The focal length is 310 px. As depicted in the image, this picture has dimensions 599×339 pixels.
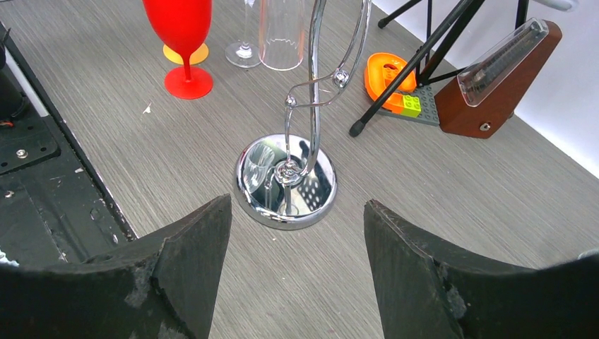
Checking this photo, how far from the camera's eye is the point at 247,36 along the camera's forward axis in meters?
0.590

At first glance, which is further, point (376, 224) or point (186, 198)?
point (186, 198)

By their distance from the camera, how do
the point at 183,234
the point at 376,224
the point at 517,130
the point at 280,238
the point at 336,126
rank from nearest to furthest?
the point at 183,234, the point at 376,224, the point at 280,238, the point at 336,126, the point at 517,130

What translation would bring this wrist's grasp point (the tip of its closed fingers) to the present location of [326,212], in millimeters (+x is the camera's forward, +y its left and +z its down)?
(273, -38, 42)

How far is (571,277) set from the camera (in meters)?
0.039

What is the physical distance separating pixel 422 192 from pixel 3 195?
1.799ft

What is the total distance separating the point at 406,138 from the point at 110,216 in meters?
0.462

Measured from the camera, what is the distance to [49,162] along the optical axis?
379 millimetres

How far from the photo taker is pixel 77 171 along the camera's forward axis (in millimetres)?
381

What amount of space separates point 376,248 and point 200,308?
0.229 feet

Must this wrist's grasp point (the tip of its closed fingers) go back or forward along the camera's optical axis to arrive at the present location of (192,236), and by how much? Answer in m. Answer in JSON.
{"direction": "back", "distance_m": 0.050}

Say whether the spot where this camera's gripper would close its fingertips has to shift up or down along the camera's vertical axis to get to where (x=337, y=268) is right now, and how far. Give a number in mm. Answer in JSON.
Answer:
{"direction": "down", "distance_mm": 108}

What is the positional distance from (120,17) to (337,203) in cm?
50.7

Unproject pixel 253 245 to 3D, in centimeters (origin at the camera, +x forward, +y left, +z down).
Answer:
(38.1, 5.9, 9.3)

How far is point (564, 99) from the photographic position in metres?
0.591

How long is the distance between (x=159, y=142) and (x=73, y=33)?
0.876ft

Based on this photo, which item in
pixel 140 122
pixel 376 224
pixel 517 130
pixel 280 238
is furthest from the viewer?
pixel 517 130

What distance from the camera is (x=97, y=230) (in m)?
0.350

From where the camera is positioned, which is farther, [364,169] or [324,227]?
[364,169]

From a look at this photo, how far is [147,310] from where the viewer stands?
0.071 m

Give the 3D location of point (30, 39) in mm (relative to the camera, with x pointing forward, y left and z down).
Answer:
(475, 425, -205)

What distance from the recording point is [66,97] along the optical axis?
1.428ft

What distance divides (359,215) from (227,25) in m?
0.445

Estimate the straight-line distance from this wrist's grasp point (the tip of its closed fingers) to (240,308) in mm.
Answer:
245

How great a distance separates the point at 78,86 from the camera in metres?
0.449

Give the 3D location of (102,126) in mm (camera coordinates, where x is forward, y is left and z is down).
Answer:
(424, 278, -62)

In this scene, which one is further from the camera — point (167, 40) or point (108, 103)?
point (108, 103)
